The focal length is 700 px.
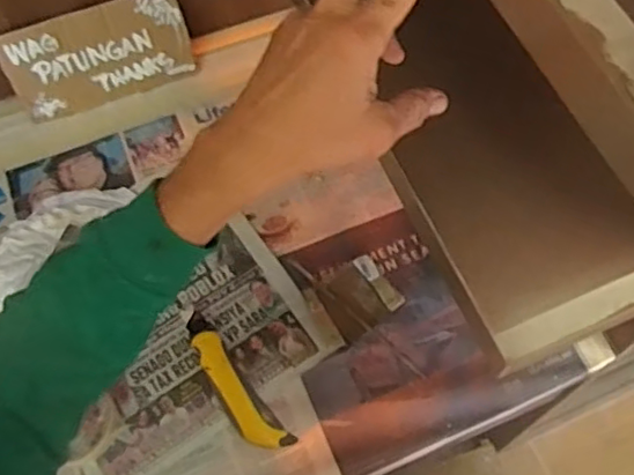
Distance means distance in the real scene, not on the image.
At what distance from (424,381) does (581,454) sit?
2.913 ft

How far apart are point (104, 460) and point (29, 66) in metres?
0.462

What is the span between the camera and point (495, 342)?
1.711ft

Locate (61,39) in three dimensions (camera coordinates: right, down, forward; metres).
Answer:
(-0.302, -0.235, 0.844)

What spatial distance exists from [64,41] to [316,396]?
0.512 metres

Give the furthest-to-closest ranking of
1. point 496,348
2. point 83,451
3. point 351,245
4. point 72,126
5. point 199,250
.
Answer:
point 72,126, point 351,245, point 83,451, point 496,348, point 199,250

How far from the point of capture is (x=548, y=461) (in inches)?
57.35

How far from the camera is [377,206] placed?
83.2 cm

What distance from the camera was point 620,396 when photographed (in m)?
1.455

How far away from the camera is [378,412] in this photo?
73.5cm

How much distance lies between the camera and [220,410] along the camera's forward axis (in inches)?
29.05

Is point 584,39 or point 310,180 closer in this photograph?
point 584,39

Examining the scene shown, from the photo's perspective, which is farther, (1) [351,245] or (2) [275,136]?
(1) [351,245]

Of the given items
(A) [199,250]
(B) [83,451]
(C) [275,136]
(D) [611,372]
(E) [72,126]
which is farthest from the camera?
(D) [611,372]

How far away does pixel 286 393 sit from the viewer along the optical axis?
74.7 cm

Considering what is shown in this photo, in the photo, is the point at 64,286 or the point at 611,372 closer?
the point at 64,286

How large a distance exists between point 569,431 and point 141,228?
131.2 centimetres

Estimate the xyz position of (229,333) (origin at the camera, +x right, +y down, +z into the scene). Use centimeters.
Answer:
(-9.5, 10.4, 77.2)

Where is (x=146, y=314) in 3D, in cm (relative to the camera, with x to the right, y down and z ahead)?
(-9.6, 4.4, 40.2)

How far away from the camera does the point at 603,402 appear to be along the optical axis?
146.0cm

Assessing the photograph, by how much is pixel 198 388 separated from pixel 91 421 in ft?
0.356

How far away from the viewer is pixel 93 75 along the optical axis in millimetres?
882

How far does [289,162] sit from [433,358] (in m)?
0.452
